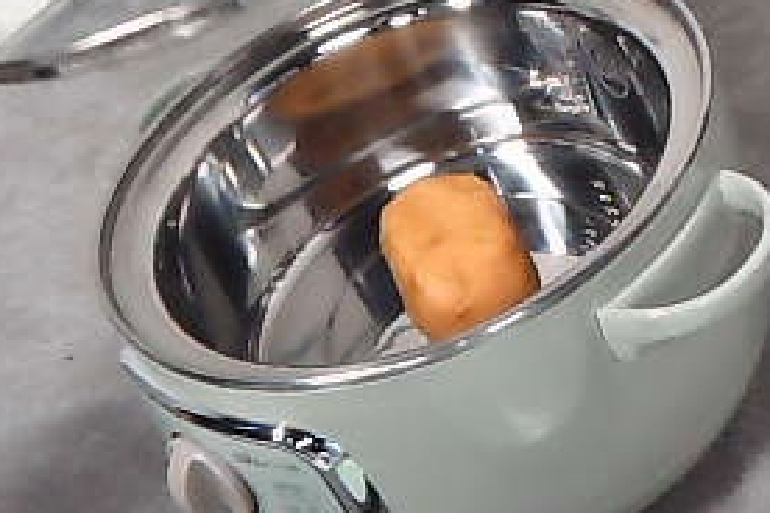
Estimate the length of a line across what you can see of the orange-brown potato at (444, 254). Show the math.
Physical size ≈ 4.9 cm
Opposite edges: (397, 278), (512, 221)
Size in the image = √((512 − 397)² + (278 − 221)²) = 128 px
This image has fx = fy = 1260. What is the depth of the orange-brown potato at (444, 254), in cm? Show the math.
Distance from the camera = focal length × physical size ÷ size in the image = 1260 × 4.9 ÷ 128 = 48.2 cm
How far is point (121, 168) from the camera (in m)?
0.495
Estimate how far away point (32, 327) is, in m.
0.681
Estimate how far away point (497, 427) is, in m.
0.400
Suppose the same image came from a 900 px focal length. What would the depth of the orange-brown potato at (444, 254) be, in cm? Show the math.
Distance from the camera = focal length × physical size ÷ size in the image = 900 × 4.9 ÷ 128 = 34.5 cm
